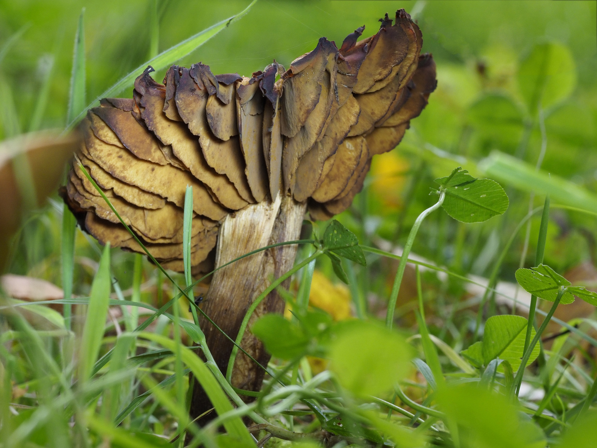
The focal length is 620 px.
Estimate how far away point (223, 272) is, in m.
0.150
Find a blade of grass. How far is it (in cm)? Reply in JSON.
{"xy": [537, 263], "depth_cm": 13.4}
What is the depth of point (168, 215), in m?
0.147
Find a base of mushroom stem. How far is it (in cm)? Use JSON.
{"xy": [247, 287], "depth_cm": 14.8}
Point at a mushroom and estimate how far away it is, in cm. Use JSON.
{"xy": [246, 165], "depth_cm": 14.1}
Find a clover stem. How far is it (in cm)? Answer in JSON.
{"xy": [406, 259], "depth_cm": 12.9}
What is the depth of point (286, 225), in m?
0.151
